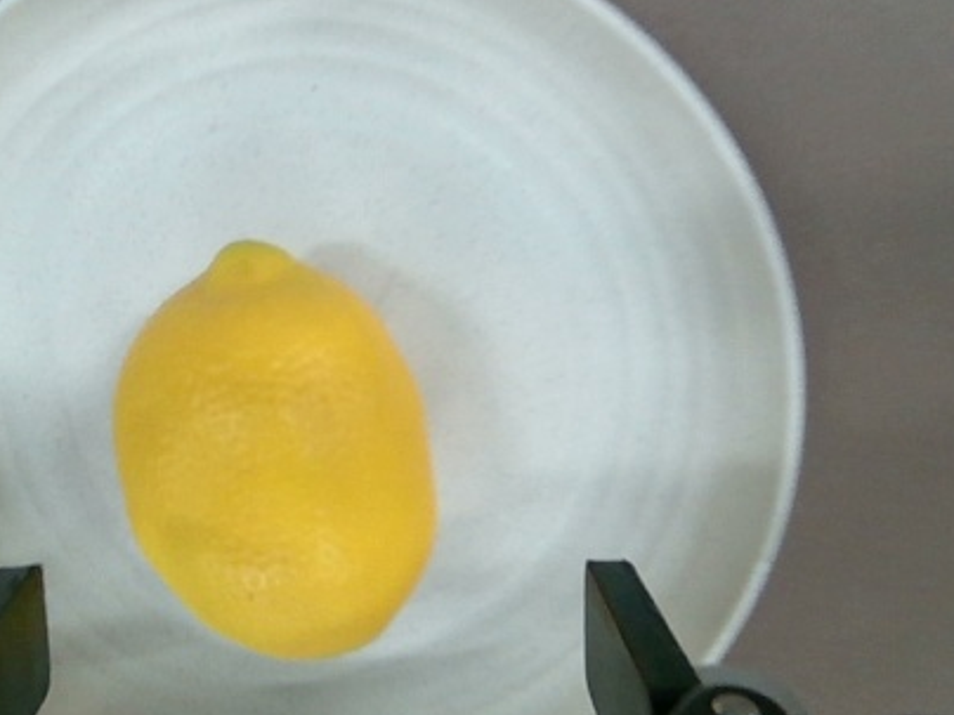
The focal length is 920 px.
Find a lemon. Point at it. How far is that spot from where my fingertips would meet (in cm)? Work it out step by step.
Where the fingertips would meet: pixel (316, 579), depth ≈ 16.4 cm
Lemon: pixel (268, 409), depth ≈ 17.0 cm
Ahead = object depth − fingertip depth = 17.0 − 16.4 = 0.6 cm
Right of the fingertips ≈ -0.9 cm
Down from the fingertips ≈ -2.9 cm
Total distance = √(ahead² + right² + down²) = √(0.6² + (-0.9)² + (-2.9)²) = 3.1 cm
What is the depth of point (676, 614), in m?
0.212
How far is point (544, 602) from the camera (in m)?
0.224
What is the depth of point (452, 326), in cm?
22.1
